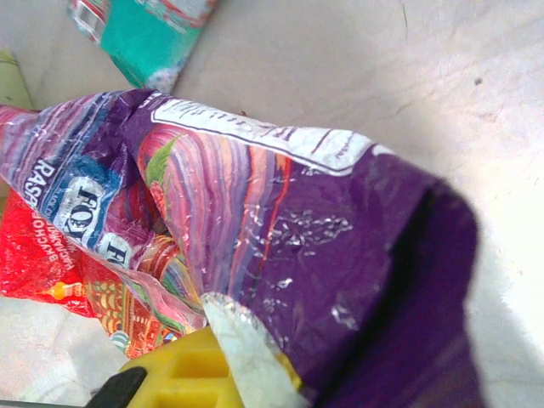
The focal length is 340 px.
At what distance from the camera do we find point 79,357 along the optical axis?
405 mm

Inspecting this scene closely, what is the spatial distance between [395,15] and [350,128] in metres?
0.078

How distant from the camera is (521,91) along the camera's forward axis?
0.200 meters

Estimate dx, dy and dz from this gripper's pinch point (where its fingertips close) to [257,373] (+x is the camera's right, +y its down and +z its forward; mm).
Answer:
(-3, -9, -40)

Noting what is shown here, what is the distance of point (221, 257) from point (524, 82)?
229 millimetres

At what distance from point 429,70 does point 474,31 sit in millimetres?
32

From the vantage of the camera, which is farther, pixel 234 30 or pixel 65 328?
pixel 65 328

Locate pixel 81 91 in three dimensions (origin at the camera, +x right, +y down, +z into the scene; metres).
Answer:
(-0.192, -0.117, 0.341)

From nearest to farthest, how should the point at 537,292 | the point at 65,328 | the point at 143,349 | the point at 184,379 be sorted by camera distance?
1. the point at 184,379
2. the point at 537,292
3. the point at 143,349
4. the point at 65,328

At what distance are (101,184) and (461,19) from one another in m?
0.230

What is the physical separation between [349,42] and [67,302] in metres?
0.321

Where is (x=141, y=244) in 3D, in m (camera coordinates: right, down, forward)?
(-0.034, 0.011, 0.091)

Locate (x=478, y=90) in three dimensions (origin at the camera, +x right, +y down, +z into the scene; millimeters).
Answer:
(133, -72, 208)

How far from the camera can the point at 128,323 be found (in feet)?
0.882

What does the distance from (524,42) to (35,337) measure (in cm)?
58.4

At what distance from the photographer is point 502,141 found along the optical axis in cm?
20.7

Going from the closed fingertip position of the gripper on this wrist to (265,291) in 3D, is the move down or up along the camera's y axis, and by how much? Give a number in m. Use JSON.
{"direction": "up", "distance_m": 0.021}

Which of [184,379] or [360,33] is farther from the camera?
[360,33]

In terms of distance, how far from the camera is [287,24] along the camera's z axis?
249mm

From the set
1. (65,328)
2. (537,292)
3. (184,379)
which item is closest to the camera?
(184,379)

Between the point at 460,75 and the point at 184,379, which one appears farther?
the point at 460,75

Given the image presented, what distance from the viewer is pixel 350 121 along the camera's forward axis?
9.48 inches

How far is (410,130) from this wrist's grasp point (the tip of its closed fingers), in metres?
0.185

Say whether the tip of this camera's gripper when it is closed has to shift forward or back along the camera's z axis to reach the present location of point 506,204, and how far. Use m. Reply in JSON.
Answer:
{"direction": "forward", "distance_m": 0.118}

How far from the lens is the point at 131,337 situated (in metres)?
0.268

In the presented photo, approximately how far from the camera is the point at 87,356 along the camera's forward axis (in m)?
0.398

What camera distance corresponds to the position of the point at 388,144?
23.3 cm
